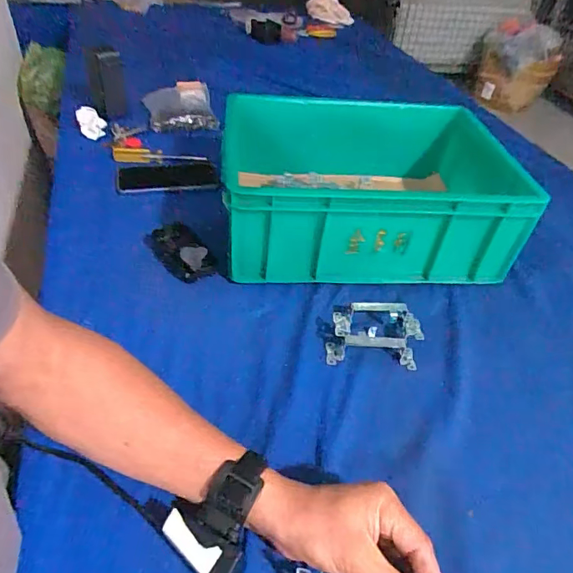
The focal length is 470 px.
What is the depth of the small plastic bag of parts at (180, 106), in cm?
99.8
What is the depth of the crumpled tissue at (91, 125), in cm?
89.1
